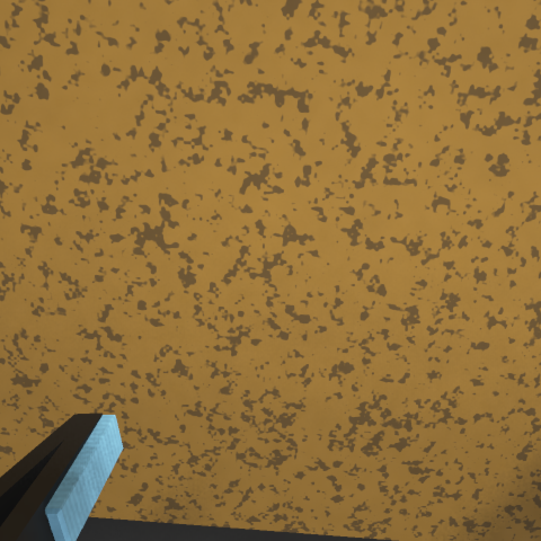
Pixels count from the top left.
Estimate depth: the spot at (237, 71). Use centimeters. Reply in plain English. 21.9 centimeters, roughly.
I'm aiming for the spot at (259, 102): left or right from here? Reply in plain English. The answer is left.
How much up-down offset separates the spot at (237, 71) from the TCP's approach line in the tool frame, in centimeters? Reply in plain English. 5.1 centimeters up in the wrist view.
